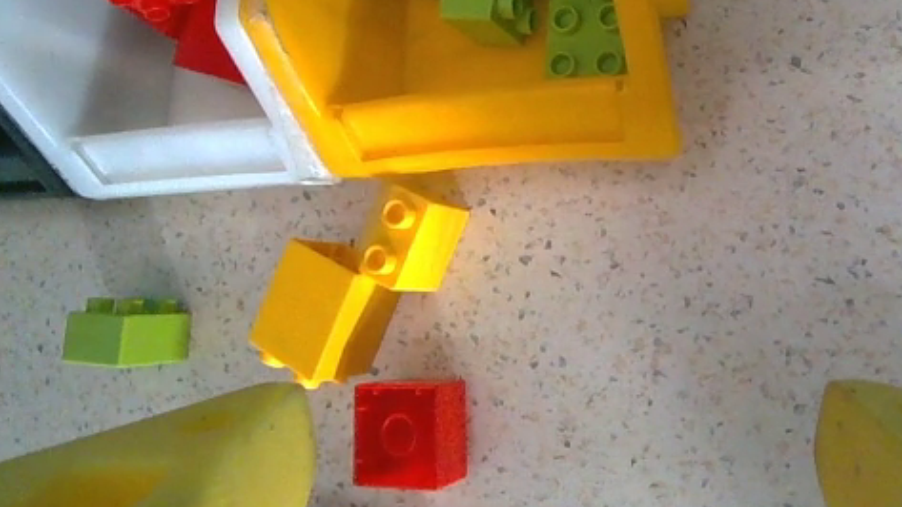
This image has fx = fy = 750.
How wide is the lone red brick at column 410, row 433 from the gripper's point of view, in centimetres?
around 3.7 centimetres
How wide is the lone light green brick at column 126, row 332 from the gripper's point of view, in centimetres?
around 2.5 centimetres
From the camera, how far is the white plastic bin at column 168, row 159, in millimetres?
around 273 millimetres
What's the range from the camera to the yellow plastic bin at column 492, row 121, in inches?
around 8.9 inches
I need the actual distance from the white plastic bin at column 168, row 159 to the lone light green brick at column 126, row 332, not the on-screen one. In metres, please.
around 0.067 metres
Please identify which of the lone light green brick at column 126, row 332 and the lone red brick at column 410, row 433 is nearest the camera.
the lone red brick
